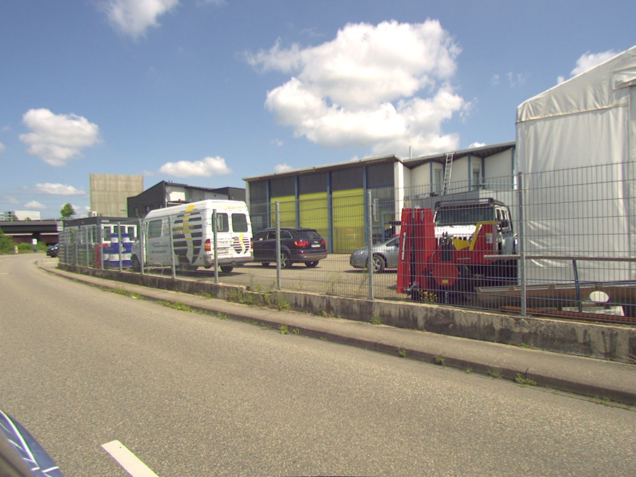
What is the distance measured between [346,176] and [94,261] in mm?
17657

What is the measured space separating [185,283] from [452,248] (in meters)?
7.76

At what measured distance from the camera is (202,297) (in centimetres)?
1051

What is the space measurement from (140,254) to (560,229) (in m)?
12.8

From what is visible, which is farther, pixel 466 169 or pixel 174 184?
pixel 174 184

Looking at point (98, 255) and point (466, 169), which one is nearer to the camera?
point (98, 255)

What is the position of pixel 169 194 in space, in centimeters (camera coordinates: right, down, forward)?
(-1875, -542, 5079)

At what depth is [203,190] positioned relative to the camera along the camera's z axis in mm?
50632

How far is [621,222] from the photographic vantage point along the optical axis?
4.99m

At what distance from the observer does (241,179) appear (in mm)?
33535

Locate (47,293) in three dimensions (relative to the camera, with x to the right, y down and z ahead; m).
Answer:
(-8.78, 1.73, 13.25)

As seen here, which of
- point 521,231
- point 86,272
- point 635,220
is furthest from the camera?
point 86,272

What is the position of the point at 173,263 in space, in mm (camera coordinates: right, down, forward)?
(-4369, 738, 12156)

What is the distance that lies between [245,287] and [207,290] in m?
1.66

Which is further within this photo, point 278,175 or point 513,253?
point 278,175

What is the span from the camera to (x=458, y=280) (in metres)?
5.71

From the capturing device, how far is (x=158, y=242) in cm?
1522

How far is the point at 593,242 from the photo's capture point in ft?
17.0

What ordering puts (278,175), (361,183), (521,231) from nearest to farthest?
(521,231) → (361,183) → (278,175)

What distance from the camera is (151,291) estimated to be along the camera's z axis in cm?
1220

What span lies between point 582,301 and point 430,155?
21472mm

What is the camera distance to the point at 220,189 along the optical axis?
48.4m

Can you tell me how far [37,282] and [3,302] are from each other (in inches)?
293
